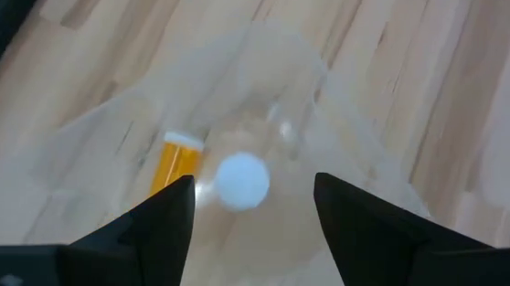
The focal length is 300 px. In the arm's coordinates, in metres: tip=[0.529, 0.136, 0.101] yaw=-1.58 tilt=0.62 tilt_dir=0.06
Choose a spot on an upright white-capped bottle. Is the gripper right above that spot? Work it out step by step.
Upright white-capped bottle: at (242, 180)
Spot straight below the gripper: (250, 194)
Offset right in the picture: about -0.003 m
Offset up in the picture: about 0.006 m
Picture right, in the arm's axes = (cos(yaw), sin(yaw)) = (cos(-1.58), sin(-1.58)) = (-0.009, -1.000)
Picture up, in the arm's axes = (-sin(yaw), cos(yaw)) = (1.000, -0.009)
Move = offset right * picture right + offset up * picture up = -0.003 * (-0.009, -1.000) + 0.006 * (1.000, -0.009) = (0.006, 0.003) m
Goal = tip + move = (0.529, 0.136) + (0.006, 0.003) = (0.535, 0.139) m
Length of the move = sqrt(0.006^2 + 0.003^2) = 0.007 m
Lined up (within 0.02 m)? 0.007 < 0.02, so yes
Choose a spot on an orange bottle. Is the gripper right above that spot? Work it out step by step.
Orange bottle: at (177, 162)
Spot straight below the gripper: (250, 194)
Offset right in the picture: about -0.044 m
Offset up in the picture: about 0.023 m
Picture right, in the arm's axes = (cos(yaw), sin(yaw)) = (cos(-1.58), sin(-1.58)) = (-0.009, -1.000)
Picture up, in the arm's axes = (-sin(yaw), cos(yaw)) = (1.000, -0.009)
Move = offset right * picture right + offset up * picture up = -0.044 * (-0.009, -1.000) + 0.023 * (1.000, -0.009) = (0.023, 0.044) m
Goal = tip + move = (0.529, 0.136) + (0.023, 0.044) = (0.552, 0.180) m
Length of the move = sqrt(0.023^2 + 0.044^2) = 0.050 m
Lined up (within 0.02 m)? 0.050 >= 0.02, so no
